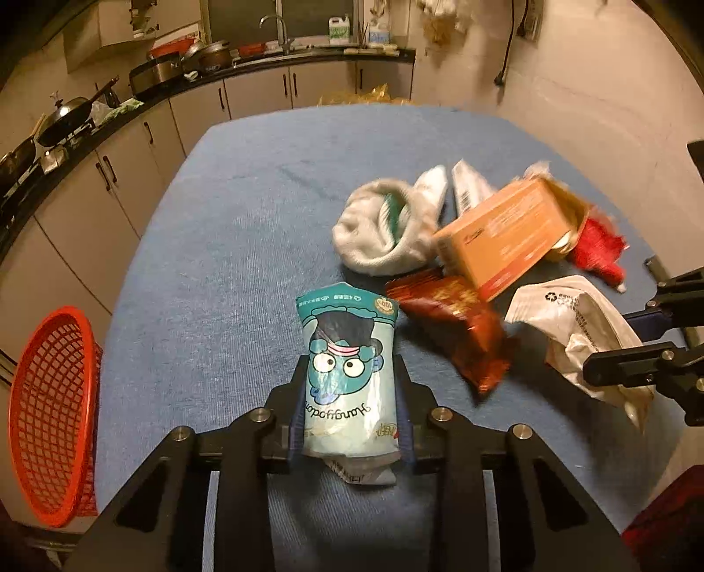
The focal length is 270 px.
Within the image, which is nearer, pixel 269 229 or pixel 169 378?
pixel 169 378

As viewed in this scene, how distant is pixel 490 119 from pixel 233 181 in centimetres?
57.5

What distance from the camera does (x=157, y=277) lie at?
0.564ft

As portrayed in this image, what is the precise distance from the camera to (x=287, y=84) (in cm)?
113.4

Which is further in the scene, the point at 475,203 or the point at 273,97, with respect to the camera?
the point at 273,97

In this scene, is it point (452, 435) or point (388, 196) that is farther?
point (388, 196)

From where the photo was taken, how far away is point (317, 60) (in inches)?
41.38

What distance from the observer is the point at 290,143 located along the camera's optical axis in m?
0.315

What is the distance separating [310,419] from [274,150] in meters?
0.322

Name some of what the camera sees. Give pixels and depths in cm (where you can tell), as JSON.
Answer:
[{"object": "red mesh basket", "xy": [48, 414]}, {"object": "blue tablecloth", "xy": [219, 264], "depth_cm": 18.0}]

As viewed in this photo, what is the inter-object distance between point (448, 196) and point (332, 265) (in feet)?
0.459

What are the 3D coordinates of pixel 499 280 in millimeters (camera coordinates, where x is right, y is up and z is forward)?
(82, 7, 133)

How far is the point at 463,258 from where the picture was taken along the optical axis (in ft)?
0.436

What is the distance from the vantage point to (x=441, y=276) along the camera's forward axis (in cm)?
14.4

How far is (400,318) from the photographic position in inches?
6.06

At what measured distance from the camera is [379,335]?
0.108 meters

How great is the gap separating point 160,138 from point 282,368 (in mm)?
1562

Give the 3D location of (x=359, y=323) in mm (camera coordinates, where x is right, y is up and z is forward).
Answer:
(4, -13, 110)
